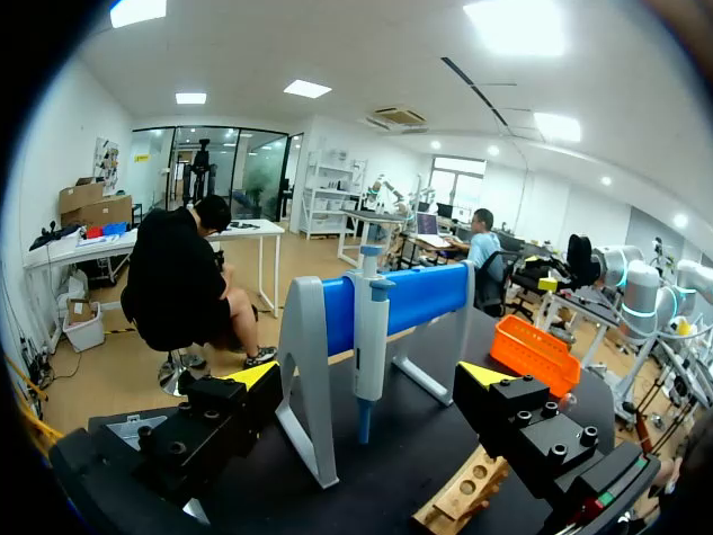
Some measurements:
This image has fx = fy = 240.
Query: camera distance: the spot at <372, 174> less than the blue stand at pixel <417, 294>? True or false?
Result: false
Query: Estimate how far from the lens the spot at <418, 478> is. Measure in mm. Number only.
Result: 238
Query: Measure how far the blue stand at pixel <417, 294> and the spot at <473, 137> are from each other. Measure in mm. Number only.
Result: 4489
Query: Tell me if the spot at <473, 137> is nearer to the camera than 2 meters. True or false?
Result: false
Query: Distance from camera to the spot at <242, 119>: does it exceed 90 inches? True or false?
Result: true
